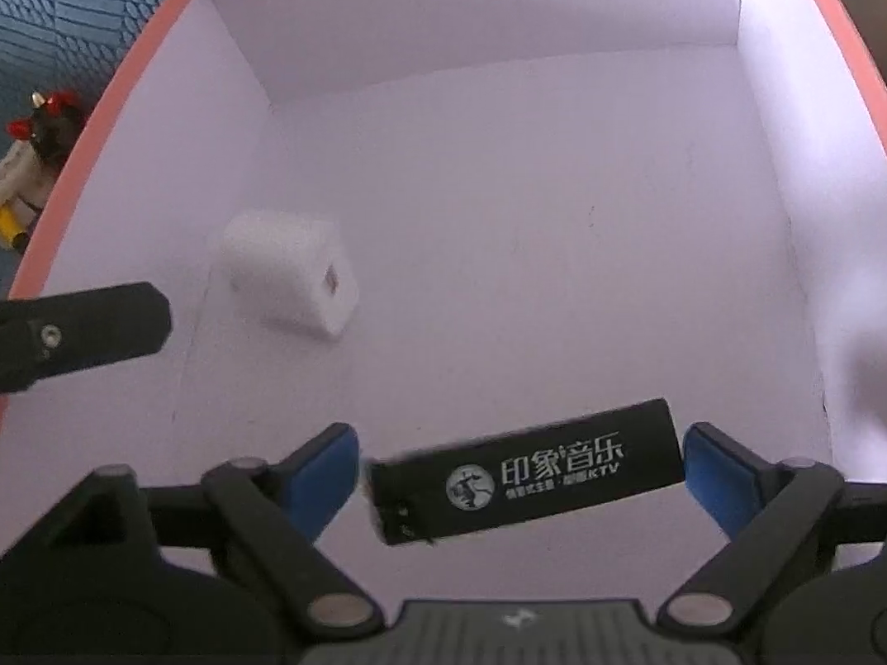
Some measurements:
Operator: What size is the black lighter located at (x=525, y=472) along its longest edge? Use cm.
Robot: 6.5
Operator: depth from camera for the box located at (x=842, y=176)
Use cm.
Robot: 18.5
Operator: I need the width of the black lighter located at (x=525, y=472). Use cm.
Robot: 1.9
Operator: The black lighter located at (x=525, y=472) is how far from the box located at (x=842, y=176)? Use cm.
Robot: 14.8
